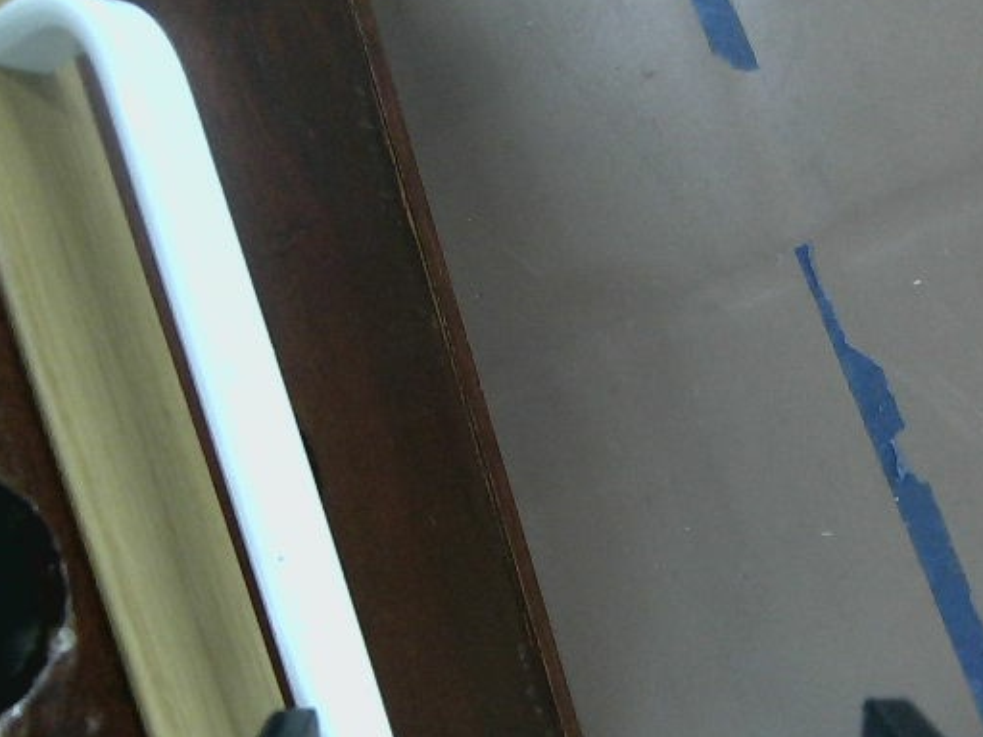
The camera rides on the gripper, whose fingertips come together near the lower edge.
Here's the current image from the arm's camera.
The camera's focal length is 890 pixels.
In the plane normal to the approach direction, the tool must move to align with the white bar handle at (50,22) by 3 inches to the left and 5 inches up.
